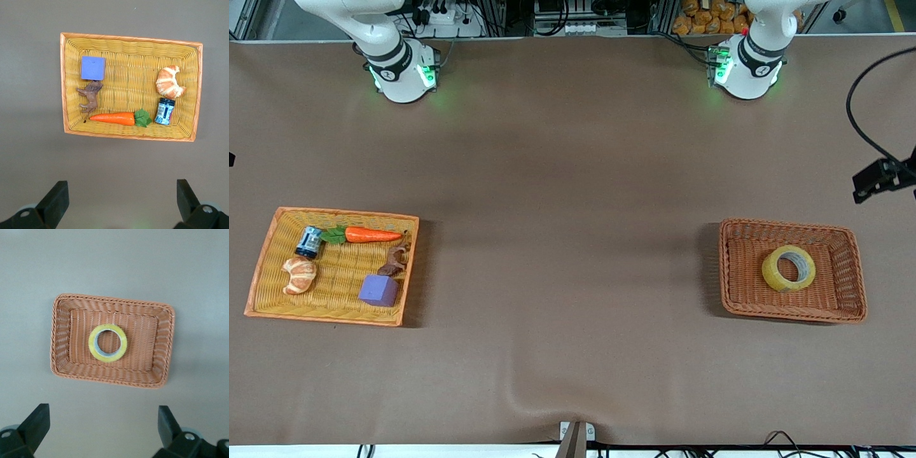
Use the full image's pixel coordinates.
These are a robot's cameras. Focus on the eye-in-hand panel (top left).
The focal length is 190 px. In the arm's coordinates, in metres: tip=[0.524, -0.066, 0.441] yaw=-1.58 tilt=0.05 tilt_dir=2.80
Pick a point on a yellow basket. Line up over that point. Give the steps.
Yellow basket: pixel (196, 90)
Where the gripper would land: (133, 111)
Gap right in the image ≈ 0.185 m
Gap up in the image ≈ 0.066 m
Image right, in the arm's axes = (cos(yaw), sin(yaw)) = (cos(-1.58), sin(-1.58)) = (-0.009, -1.000)
Image up, in the arm's axes = (-sin(yaw), cos(yaw)) = (1.000, -0.009)
Move = gap right · image right + gap up · image up = 0.185 · (-0.009, -1.000) + 0.066 · (1.000, -0.009) = (0.064, -0.186) m
Goal = tip + move = (0.524, -0.066) + (0.064, -0.186) = (0.588, -0.252) m
Distance to move = √(0.064² + (-0.186)²) = 0.197 m
Lined up already (within 0.02 m)? 0.197 ≥ 0.02, so no
